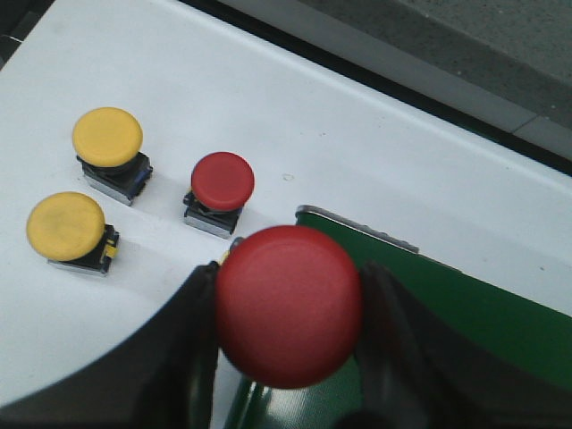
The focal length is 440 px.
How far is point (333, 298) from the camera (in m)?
0.112
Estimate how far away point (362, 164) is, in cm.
37.7
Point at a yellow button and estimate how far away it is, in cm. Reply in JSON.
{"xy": [108, 134], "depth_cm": 25.7}
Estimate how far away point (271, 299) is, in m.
0.110
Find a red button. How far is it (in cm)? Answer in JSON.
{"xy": [289, 290], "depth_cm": 11.1}
